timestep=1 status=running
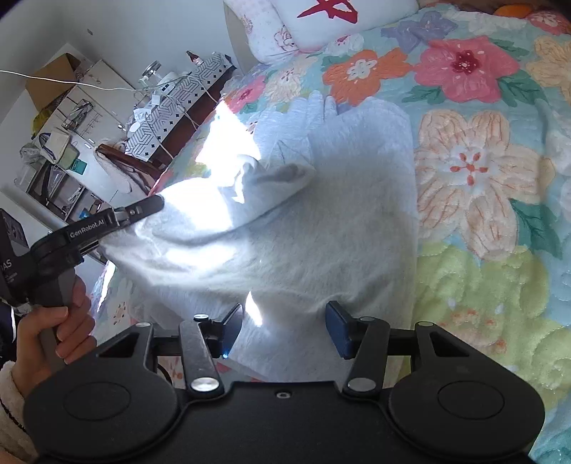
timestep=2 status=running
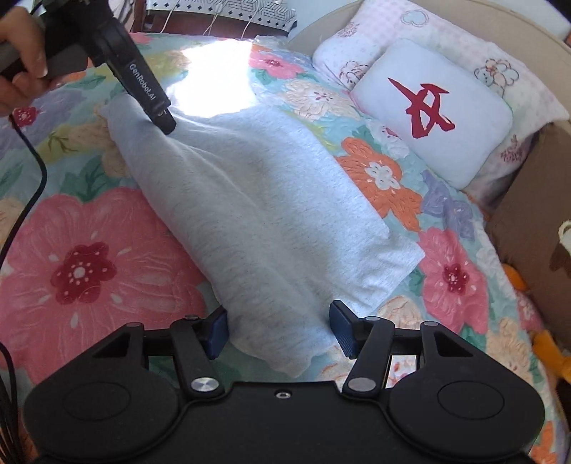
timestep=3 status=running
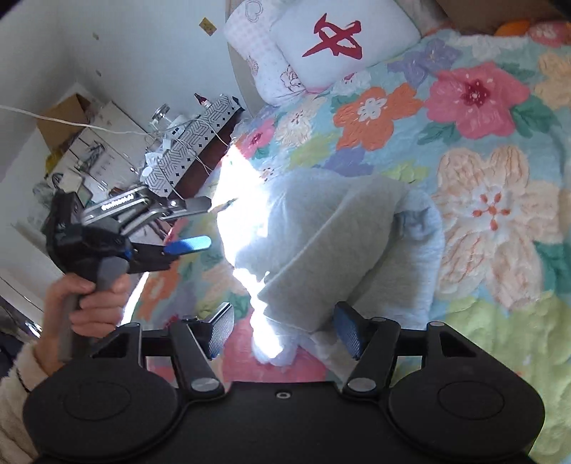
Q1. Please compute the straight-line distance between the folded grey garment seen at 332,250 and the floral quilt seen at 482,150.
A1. It's about 19 centimeters.

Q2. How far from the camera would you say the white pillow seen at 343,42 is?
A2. 43 centimeters.

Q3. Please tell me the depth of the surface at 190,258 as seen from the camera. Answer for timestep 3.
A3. 54 centimeters from the camera.

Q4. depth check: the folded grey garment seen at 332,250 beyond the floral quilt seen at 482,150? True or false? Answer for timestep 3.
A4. False

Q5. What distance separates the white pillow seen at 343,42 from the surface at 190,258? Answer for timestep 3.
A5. Estimated: 56 centimeters.

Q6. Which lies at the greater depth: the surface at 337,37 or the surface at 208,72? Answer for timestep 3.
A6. Probably the surface at 208,72.

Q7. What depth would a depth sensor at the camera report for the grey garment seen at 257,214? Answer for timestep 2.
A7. About 19 centimeters from the camera.

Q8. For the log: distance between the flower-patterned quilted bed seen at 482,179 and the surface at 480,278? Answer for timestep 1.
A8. About 8 centimeters, straight-line.

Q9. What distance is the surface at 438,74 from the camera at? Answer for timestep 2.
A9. 39 centimeters from the camera.

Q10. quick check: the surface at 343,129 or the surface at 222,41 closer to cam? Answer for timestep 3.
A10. That would be the surface at 343,129.

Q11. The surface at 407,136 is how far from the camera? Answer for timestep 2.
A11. That's 46 centimeters.

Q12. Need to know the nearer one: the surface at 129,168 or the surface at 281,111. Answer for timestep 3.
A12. The surface at 281,111, it seems.

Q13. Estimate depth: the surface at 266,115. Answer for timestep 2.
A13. Estimated at 28 centimeters.

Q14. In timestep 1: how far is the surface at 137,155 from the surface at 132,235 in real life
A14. 107 centimeters or so.

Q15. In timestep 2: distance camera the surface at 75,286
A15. About 13 centimeters from the camera.

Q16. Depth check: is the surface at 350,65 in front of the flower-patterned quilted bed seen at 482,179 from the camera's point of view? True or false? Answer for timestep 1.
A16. False

